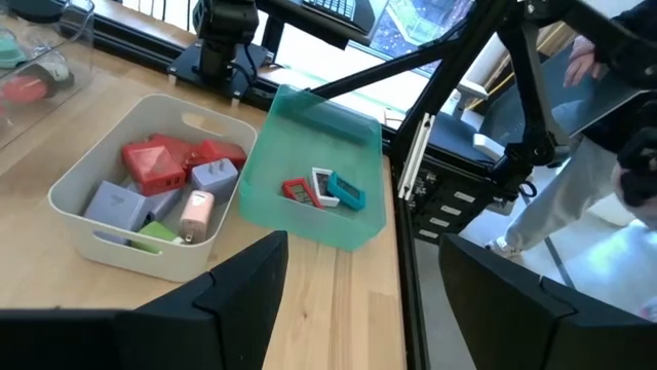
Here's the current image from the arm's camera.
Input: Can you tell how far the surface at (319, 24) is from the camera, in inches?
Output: 33.4 in
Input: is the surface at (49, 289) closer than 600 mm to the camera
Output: yep
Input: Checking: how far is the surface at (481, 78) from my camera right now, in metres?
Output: 2.796 m
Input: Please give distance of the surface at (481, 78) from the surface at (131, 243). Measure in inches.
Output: 120.0 in
